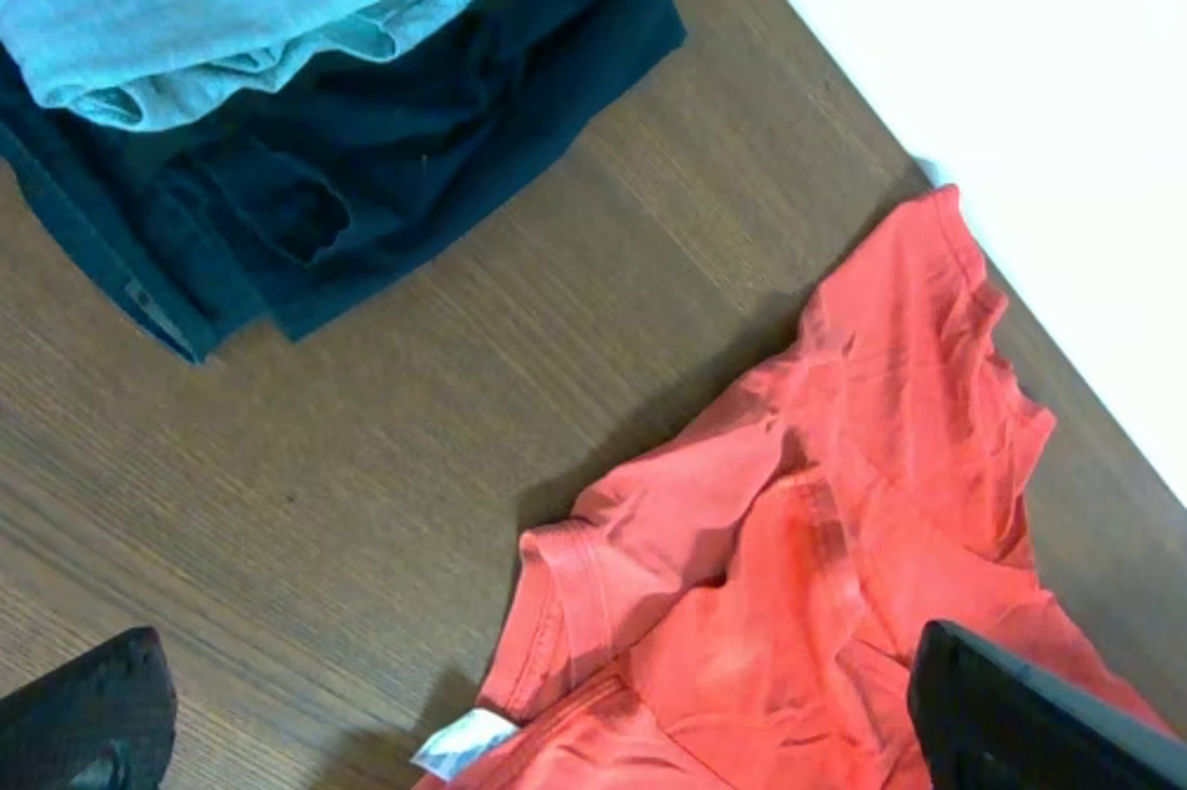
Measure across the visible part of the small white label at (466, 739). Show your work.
True size ~ 3.6 cm
Opposite edges: (425, 769), (498, 716)
Apparent size = sqrt((498 - 425)**2 + (769 - 716)**2) = 90 px
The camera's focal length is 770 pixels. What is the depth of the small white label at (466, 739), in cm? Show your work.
Distance = focal length * true size / apparent size = 770 * 3.6 / 90 = 30.8 cm
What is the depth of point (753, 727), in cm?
37.3
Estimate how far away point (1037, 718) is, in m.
0.07
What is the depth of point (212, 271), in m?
0.26
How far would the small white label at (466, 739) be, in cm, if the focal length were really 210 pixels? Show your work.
Distance = focal length * true size / apparent size = 210 * 3.6 / 90 = 8.4 cm
